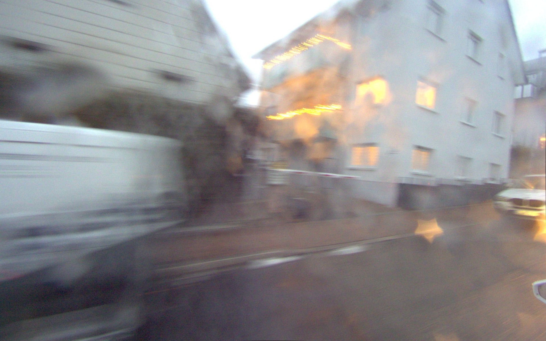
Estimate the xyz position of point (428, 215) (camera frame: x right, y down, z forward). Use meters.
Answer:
(5.08, 1.37, 9.30)

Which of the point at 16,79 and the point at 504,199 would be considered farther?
the point at 504,199

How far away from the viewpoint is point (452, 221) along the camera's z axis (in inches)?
341

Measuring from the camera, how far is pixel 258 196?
7822 millimetres

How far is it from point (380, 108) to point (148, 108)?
8.91 meters

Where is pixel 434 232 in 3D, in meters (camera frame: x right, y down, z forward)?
(4.29, 1.54, 7.53)

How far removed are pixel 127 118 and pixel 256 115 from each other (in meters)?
2.66

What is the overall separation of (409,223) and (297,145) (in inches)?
331

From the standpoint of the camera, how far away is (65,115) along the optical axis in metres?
4.60

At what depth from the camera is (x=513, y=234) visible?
7.18 meters

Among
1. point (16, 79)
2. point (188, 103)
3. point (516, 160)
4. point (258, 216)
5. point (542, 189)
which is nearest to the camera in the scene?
point (16, 79)

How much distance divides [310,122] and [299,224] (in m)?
6.97

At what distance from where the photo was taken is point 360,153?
1228 centimetres

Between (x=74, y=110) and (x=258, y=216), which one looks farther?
(x=258, y=216)

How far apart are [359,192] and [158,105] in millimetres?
8723

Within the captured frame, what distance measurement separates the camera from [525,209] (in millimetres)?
8209

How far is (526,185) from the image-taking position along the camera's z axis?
8652mm

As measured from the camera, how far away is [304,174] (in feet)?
28.1

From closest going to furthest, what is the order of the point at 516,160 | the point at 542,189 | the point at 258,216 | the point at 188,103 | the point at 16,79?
the point at 16,79, the point at 188,103, the point at 258,216, the point at 542,189, the point at 516,160

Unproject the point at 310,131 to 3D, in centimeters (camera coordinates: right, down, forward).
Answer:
(166, -186, 1313)

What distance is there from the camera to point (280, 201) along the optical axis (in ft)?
26.2

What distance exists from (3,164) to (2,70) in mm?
3774
